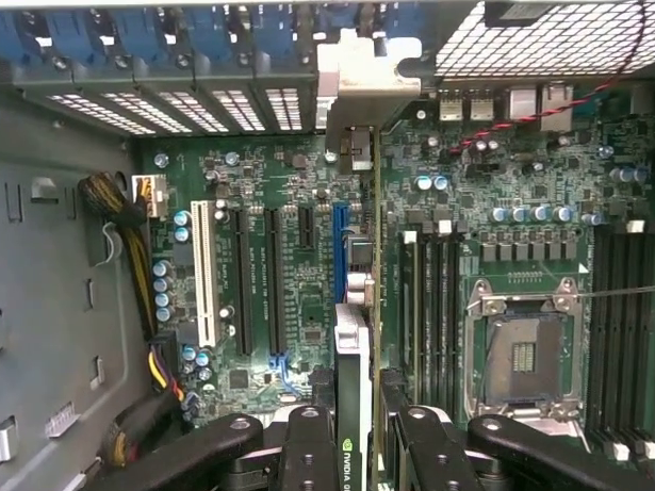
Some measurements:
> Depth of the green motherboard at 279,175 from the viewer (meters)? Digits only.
0.254
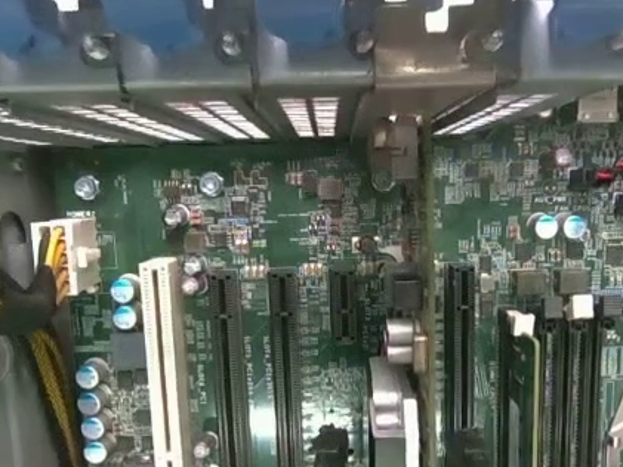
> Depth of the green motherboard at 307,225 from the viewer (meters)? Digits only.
0.204
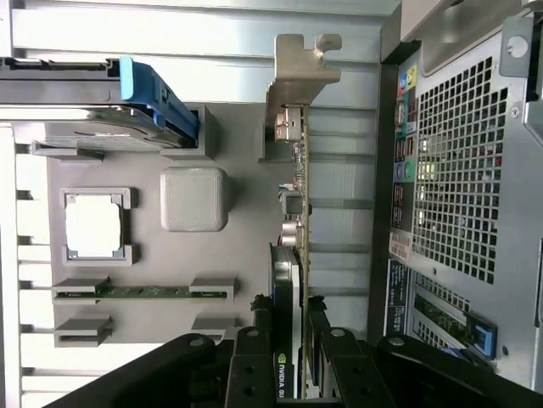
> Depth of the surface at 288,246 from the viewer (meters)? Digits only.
0.161
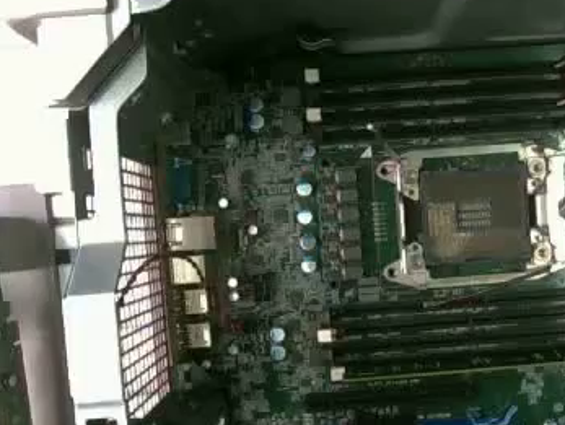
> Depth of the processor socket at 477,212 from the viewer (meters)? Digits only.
0.343
